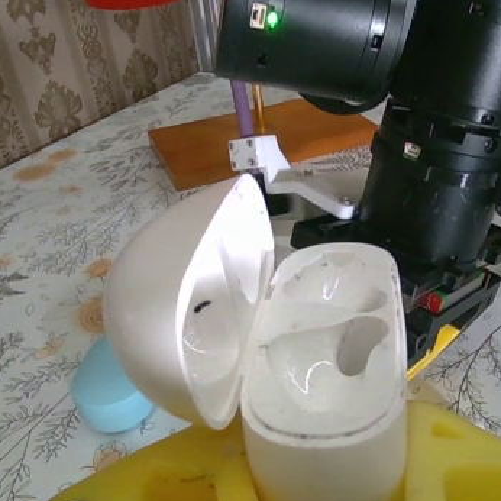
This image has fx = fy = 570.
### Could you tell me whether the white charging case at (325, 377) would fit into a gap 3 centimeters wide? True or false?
False.

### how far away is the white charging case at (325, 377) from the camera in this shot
7.3 centimeters.

